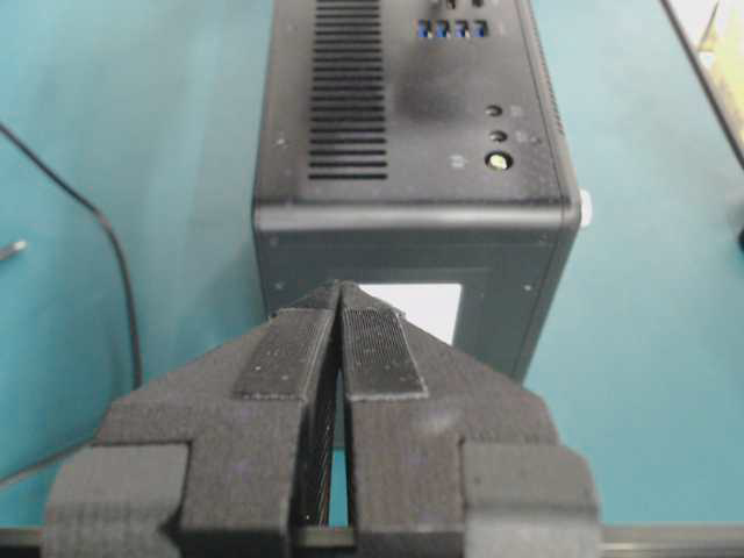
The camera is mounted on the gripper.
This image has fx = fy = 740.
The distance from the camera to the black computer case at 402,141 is 0.29 m.
